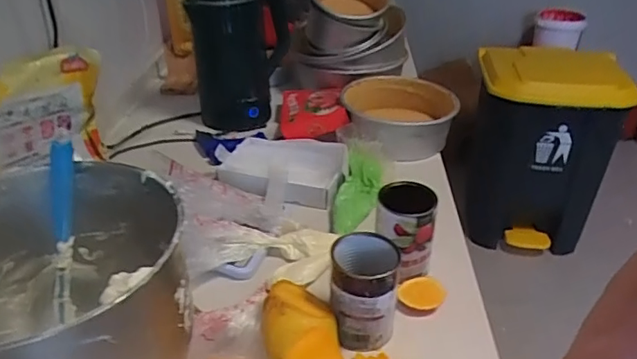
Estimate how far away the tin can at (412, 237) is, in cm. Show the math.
Opposite edges: (409, 181), (400, 282)
Physical size ~ 12.9 cm
Apparent size = sqrt((409 - 400)**2 + (282 - 181)**2) = 101 px
Focal length ~ 520 px
Depth = focal length * physical size / apparent size = 520 * 12.9 / 101 = 66.4 cm
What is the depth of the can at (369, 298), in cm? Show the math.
Opposite edges: (365, 231), (363, 351)
Physical size ~ 13.1 cm
Apparent size = sqrt((365 - 363)**2 + (351 - 231)**2) = 120 px
Depth = focal length * physical size / apparent size = 520 * 13.1 / 120 = 56.8 cm
